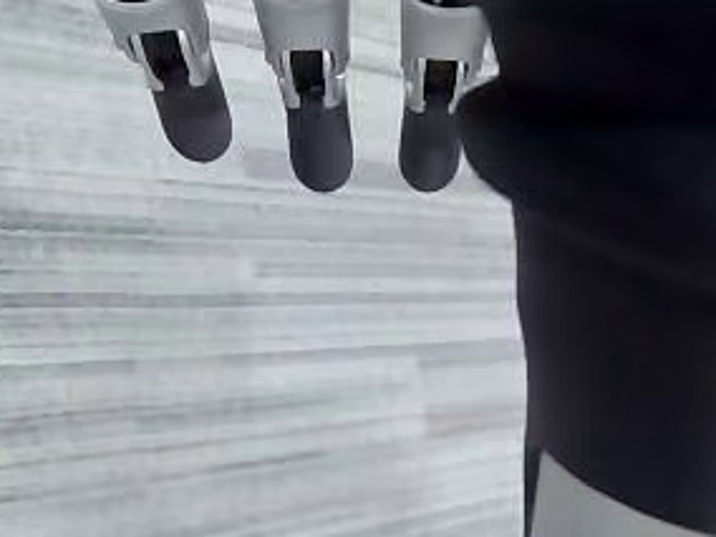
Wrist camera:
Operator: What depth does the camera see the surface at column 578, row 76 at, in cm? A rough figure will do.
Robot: 6 centimetres
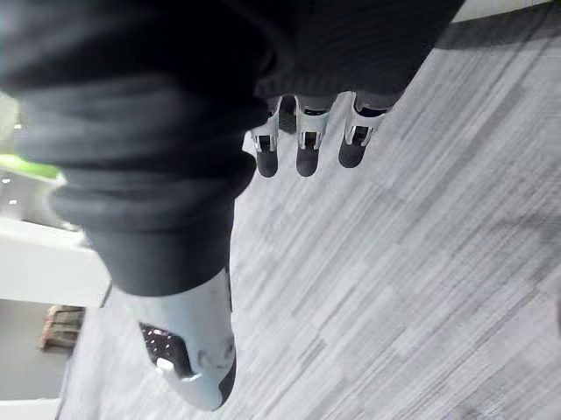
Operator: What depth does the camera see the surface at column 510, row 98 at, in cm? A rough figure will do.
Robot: 56 centimetres
